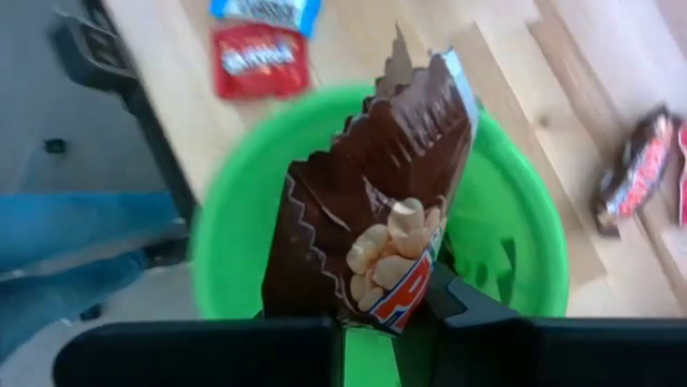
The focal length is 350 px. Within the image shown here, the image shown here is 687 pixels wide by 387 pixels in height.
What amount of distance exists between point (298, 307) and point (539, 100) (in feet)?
0.885

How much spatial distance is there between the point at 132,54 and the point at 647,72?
16.53 inches

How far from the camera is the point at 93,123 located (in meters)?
1.269

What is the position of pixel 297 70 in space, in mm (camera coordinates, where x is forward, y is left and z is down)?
(288, 36, -99)

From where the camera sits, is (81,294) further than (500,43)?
Yes

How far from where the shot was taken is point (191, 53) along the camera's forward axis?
1.005 feet

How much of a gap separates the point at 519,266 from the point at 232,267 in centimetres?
14.4

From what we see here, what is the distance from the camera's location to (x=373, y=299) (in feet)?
0.222

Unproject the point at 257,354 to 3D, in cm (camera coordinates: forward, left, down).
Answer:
(3.4, 0.8, 1.6)

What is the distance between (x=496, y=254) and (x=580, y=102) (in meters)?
0.152

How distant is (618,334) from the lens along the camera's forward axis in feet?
0.115

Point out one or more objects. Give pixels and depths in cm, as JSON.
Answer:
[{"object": "brown candy", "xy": [370, 194], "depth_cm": 6.8}, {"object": "green basket", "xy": [526, 246], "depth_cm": 15.9}]

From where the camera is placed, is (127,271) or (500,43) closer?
(500,43)

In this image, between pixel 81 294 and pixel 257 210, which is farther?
pixel 81 294

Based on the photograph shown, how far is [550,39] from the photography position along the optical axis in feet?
0.854

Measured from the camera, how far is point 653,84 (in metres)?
0.250

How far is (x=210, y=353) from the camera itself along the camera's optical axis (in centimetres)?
3.4

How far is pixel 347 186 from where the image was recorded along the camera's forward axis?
0.069 metres
